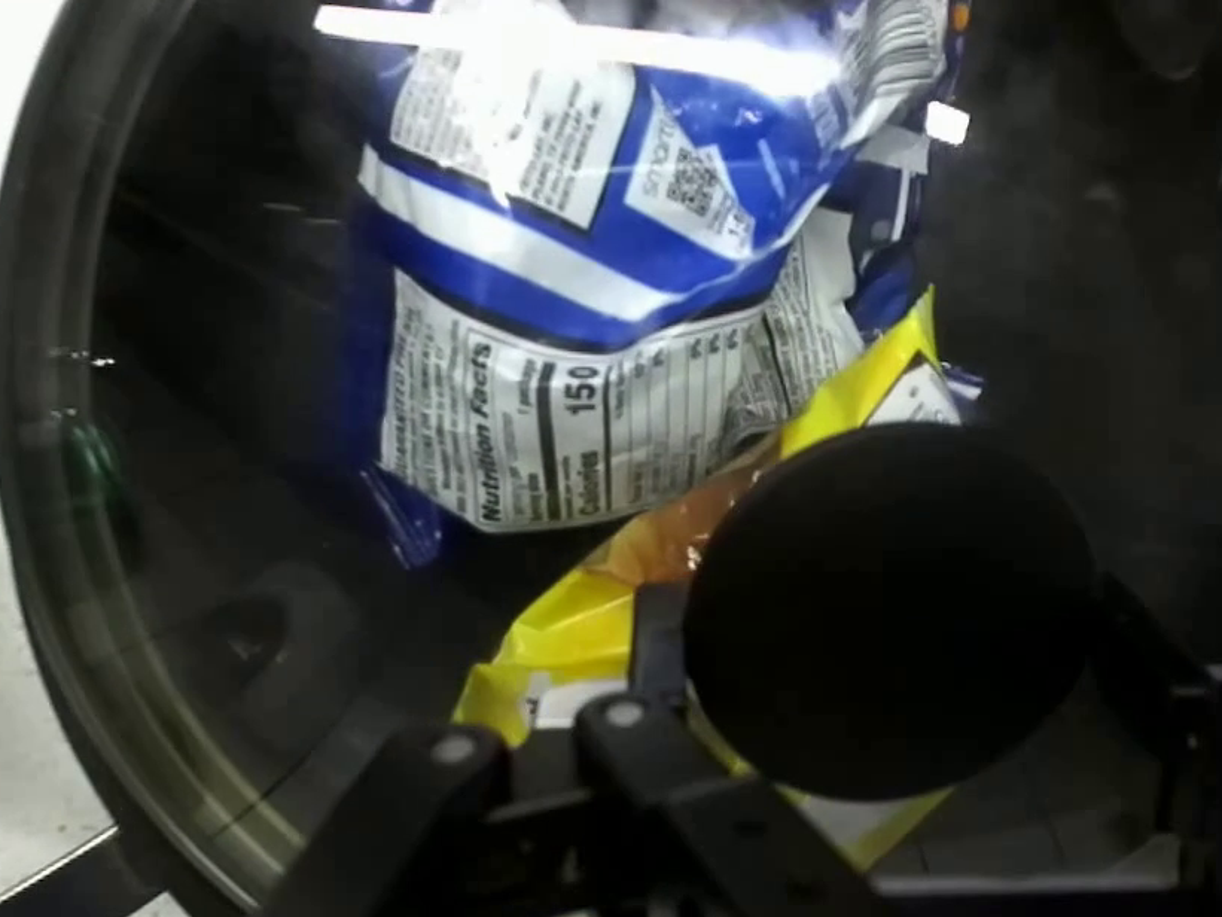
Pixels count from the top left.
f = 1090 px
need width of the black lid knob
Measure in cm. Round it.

Approx. 6 cm.

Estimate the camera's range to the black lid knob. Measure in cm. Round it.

Approx. 15 cm.

